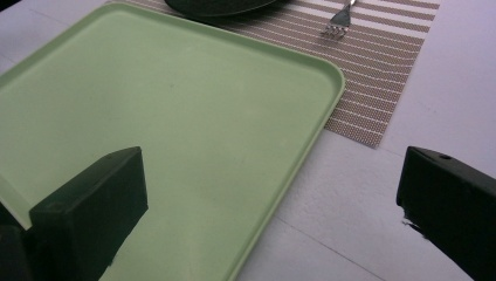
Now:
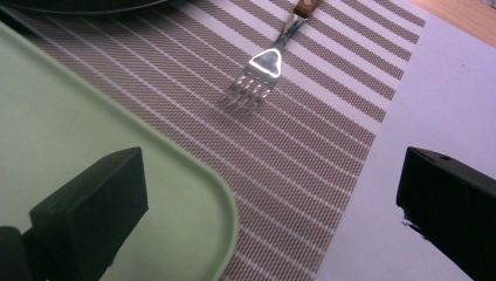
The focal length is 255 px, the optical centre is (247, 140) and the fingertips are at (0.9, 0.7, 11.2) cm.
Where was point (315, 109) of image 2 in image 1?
[378, 34]
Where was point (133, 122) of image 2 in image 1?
[272, 49]
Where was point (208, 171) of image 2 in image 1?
[321, 62]
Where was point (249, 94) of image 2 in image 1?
[334, 35]
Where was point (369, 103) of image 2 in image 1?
[415, 25]
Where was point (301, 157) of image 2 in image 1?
[372, 56]
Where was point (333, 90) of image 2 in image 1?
[388, 23]
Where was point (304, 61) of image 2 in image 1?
[365, 14]
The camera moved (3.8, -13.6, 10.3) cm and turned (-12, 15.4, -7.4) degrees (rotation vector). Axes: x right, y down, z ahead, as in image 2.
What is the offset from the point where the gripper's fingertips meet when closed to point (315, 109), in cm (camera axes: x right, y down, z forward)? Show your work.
Match in image 1: (378, 34)
Lens distortion: small
Without the rotation = (378, 34) rotated by (12, -15.4, 7.4) degrees = (324, -6)
Disparity in y = -6 - 109 = -115 px
Pixels from centre = -6 - 140 = -146 px
Depth = (focal length × move down - pixels from centre × move ahead) / disparity = (255 × (-13.6) - (-146) × 10.3) / (-115) = (-3468 - (-1503.8)) / (-115) = -1964.2 / (-115) = 17.1 cm
Right of the camera = (x - centre x) × depth / focal length = (315 - 247) × 17.1 / 255 = 4.6 cm
Down from the camera = (y - centre y) × depth / focal length = (109 - 140) × 17.1 / 255 = -2.1 cm
Offset = (right, down, depth) - fingertips = (4.6, -2.1, 17.1) - (0.9, 0.7, 11.2) = (3.7, -2.8, 5.9) cm
Is that point where the fingertips would close? no
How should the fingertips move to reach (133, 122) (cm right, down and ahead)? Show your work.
Match in image 1: (272, 49)
Lens distortion: small
Without the rotation = (272, 49) rotated by (12, -15.4, 7.4) degrees = (219, -18)
Disparity in y = -18 - 122 = -140 px
Pixels from centre = -18 - 140 = -158 px
Depth = (focal length × move down - pixels from centre × move ahead) / disparity = (255 × (-13.6) - (-158) × 10.3) / (-140) = (-3468 - (-1627.4)) / (-140) = -1840.6 / (-140) = 13.1 cm
Right of the camera = (x - centre x) × depth / focal length = (133 - 247) × 13.1 / 255 = -5.9 cm
Down from the camera = (y - centre y) × depth / focal length = (122 - 140) × 13.1 / 255 = -0.9 cm
Offset = (right, down, depth) - fingertips = (-5.9, -0.9, 13.1) - (0.9, 0.7, 11.2) = (-6.8, -1.6, 1.9) cm
Is that point where the fingertips would close? no
